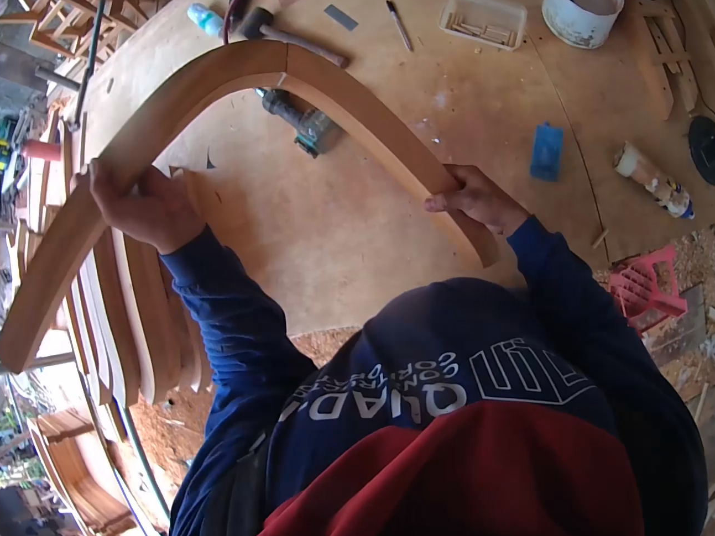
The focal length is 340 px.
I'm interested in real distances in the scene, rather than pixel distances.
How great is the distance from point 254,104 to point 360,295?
1.669ft

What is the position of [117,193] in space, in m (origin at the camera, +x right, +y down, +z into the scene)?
(-0.235, -0.068, 0.268)

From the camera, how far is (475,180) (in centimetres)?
43.2

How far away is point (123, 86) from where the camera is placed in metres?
0.88

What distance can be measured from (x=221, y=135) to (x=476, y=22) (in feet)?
2.15

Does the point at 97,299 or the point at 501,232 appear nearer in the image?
the point at 501,232

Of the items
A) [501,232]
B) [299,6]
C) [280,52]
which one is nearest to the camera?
[280,52]

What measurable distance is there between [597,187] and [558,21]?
31.6cm

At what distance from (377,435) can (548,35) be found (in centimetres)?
72.5

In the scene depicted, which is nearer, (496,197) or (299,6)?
(496,197)

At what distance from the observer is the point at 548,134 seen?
0.47m

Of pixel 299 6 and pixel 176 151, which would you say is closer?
pixel 299 6

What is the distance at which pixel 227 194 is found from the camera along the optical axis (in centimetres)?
75.3

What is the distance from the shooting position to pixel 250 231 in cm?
73.1

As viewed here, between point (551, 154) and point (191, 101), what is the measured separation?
1.741 feet

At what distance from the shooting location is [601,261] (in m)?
0.49

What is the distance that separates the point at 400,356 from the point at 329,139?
478 mm

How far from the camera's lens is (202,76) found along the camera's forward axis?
11.60 inches

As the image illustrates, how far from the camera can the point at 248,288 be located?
1.275 feet

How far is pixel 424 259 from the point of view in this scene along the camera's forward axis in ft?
2.03

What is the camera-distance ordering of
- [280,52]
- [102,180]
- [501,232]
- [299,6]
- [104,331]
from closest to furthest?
[102,180], [280,52], [501,232], [104,331], [299,6]

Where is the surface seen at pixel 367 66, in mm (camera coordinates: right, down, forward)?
(26, -417, 617)

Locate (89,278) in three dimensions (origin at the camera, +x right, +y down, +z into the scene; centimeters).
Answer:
(-57.2, 3.9, 56.4)
